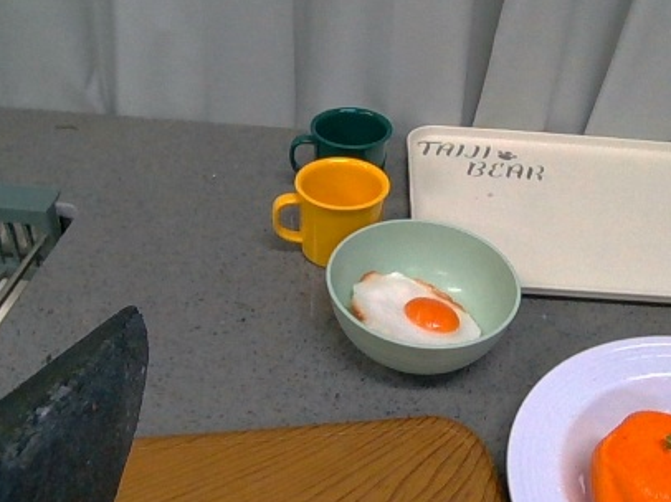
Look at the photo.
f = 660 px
required lateral move for the orange = Right
the plate at <609, 382> left or right of hand = Right
the orange offset from the gripper tips along pointing direction = 14 cm
